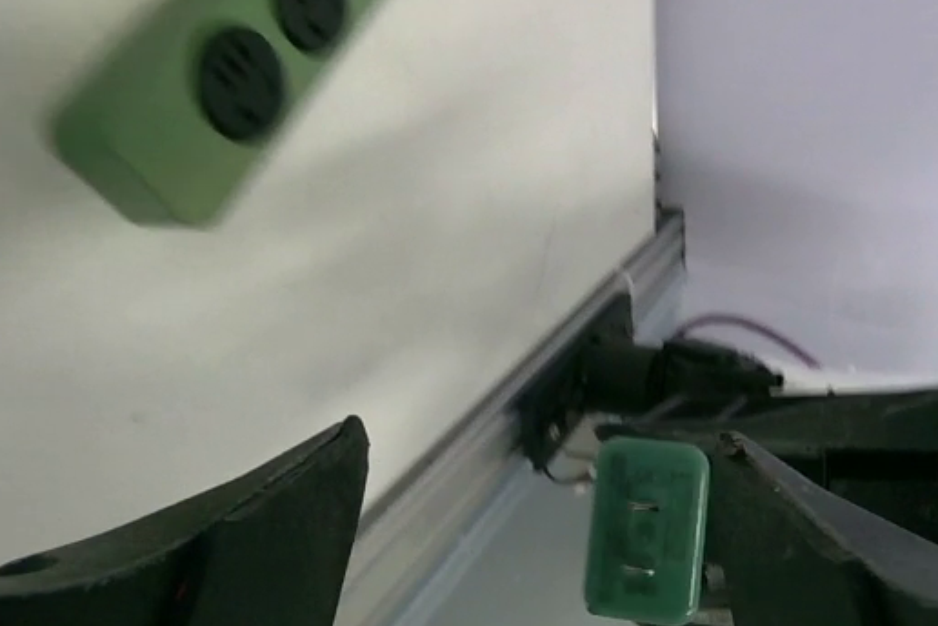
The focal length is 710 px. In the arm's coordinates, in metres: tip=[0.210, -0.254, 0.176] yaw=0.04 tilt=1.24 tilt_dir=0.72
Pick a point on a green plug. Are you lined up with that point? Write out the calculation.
Green plug: pixel (648, 530)
Going straight down, the gripper lands at: (52, 358)
Error right in the picture: about 0.017 m
Error up in the picture: about -0.024 m
Picture right, in the arm's axes = (cos(yaw), sin(yaw)) = (cos(0.04), sin(0.04)) = (0.999, 0.040)
Picture up, in the arm's axes = (-sin(yaw), cos(yaw)) = (-0.040, 0.999)
Move = error right * picture right + error up * picture up = 0.017 * (0.999, 0.040) + (-0.024) * (-0.040, 0.999) = (0.018, -0.023) m
Goal = tip + move = (0.210, -0.254) + (0.018, -0.023) = (0.228, -0.277) m
Distance to move = sqrt(0.018^2 + (-0.023)^2) = 0.029 m
Lined up (within 0.02 m)? 0.029 >= 0.02, so no
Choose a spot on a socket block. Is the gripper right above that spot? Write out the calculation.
Socket block: pixel (179, 111)
Going straight down, the gripper lands at: (52, 358)
Error right in the picture: about 0.028 m
Error up in the picture: about 0.073 m
Picture right, in the arm's axes = (cos(yaw), sin(yaw)) = (cos(0.04), sin(0.04)) = (0.999, 0.040)
Picture up, in the arm's axes = (-sin(yaw), cos(yaw)) = (-0.040, 0.999)
Move = error right * picture right + error up * picture up = 0.028 * (0.999, 0.040) + 0.073 * (-0.040, 0.999) = (0.025, 0.074) m
Goal = tip + move = (0.210, -0.254) + (0.025, 0.074) = (0.235, -0.180) m
Distance to move = sqrt(0.025^2 + 0.074^2) = 0.078 m
Lined up (within 0.02 m)? 0.078 >= 0.02, so no
